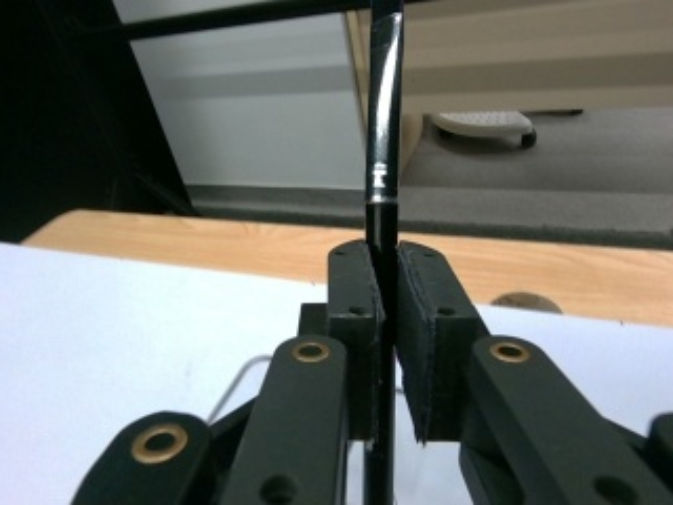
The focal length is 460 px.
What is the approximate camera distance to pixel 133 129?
1.40 meters

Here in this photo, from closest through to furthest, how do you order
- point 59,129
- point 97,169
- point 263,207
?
point 59,129, point 97,169, point 263,207

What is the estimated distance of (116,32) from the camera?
1155 mm

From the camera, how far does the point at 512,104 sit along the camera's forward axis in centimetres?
123.7

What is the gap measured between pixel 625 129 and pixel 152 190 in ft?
5.59

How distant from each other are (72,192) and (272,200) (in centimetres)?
64.2

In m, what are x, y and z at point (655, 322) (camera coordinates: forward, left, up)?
(0.280, -0.198, -0.044)

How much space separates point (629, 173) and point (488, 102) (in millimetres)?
582

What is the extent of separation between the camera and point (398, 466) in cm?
21.6

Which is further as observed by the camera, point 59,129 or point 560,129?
point 560,129

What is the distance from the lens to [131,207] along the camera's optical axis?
150.6cm

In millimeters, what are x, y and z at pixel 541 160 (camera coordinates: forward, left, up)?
(1607, -727, 324)

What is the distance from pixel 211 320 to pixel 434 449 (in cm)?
18.3

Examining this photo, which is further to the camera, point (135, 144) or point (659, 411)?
point (135, 144)

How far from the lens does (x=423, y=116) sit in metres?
1.93

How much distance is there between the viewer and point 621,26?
40.56 inches

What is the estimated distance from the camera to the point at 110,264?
1.385ft
